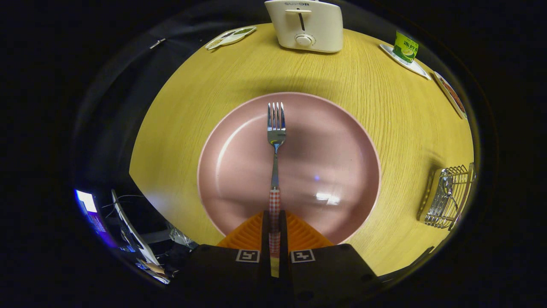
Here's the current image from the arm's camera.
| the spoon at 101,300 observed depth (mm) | not found |
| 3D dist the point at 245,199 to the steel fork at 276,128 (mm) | 105 |
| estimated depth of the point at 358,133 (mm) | 134 |
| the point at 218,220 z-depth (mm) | 145 |
